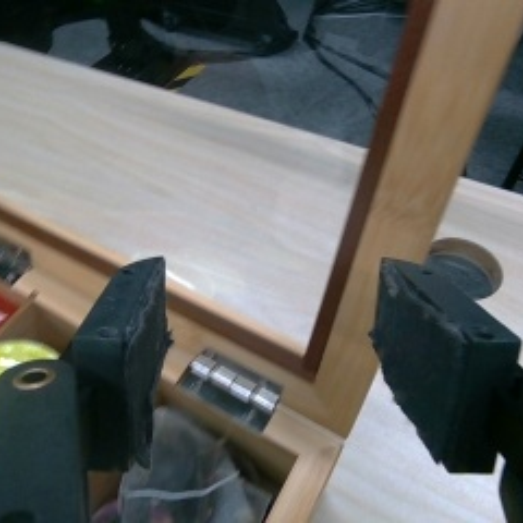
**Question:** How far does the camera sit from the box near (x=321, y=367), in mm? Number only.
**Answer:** 163

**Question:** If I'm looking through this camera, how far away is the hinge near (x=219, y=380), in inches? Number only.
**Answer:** 7.3

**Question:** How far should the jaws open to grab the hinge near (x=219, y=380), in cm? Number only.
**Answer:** 1.7

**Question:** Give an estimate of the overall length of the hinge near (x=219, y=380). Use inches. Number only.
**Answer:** 1.5

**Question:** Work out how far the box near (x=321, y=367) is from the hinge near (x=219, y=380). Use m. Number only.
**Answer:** 0.044

